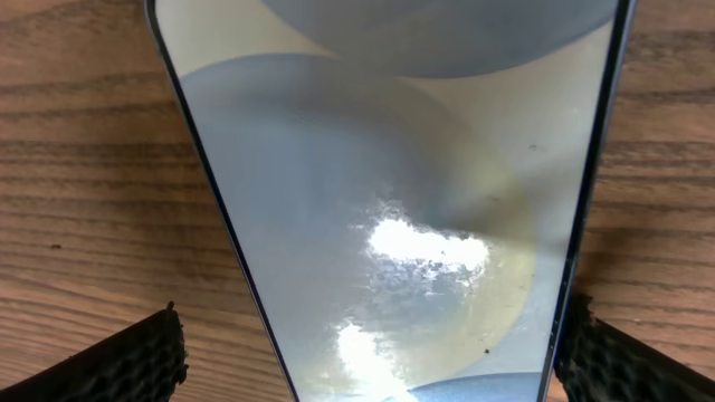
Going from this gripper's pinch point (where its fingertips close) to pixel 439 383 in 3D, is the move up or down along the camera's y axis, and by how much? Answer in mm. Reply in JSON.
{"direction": "down", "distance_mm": 23}

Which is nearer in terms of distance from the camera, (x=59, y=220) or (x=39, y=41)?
(x=39, y=41)

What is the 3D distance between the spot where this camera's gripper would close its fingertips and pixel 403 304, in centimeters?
1.5

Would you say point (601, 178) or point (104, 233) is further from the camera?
point (104, 233)

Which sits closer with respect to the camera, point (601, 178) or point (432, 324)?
point (601, 178)

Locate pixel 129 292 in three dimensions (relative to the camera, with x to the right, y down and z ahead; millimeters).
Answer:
(-71, 28, 112)

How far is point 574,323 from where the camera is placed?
85 millimetres

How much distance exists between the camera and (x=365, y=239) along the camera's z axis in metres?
0.087

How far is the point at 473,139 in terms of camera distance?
7.1 centimetres

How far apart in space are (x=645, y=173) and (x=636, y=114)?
13 mm

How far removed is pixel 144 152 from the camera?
8.5 cm

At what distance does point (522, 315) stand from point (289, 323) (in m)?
0.064

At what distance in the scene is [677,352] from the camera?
97 mm

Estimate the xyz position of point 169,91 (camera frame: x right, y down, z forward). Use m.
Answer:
(-0.040, -0.023, 0.076)

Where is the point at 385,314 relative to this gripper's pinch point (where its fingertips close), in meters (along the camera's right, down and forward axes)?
(0.009, -0.003, 0.005)

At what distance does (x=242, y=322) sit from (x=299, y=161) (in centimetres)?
6.2

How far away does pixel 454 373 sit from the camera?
0.109 meters

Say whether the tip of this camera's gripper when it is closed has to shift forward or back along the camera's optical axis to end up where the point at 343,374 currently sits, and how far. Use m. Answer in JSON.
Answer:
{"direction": "forward", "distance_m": 0.022}

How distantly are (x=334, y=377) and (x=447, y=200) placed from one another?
0.076 meters

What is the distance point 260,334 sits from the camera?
114 mm

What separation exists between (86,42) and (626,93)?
105 millimetres

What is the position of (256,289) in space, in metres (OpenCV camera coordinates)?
(-0.029, 0.025, 0.103)

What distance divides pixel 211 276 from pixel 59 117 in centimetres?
5.3

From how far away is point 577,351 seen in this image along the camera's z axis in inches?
3.30

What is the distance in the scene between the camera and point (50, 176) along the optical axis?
0.302 feet
